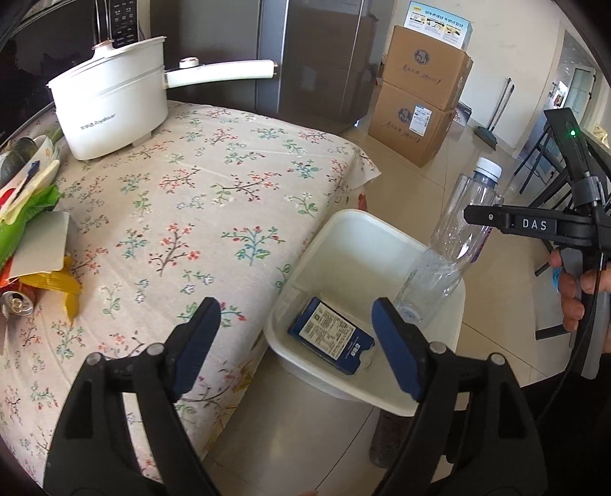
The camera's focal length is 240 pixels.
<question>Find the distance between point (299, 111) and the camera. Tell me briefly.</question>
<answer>Looks like 57 cm.</answer>
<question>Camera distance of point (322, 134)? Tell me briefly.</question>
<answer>36 cm from the camera.</answer>
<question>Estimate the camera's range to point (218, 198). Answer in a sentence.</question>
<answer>It's 24 cm away.</answer>
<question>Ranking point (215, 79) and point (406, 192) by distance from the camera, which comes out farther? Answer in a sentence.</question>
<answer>Point (406, 192) is more distant.</answer>
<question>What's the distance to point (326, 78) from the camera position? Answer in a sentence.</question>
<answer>That's 58 cm.</answer>
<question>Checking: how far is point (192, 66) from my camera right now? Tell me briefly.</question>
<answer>About 29 cm.</answer>
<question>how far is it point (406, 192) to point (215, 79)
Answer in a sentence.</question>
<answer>It comes to 74 cm.</answer>
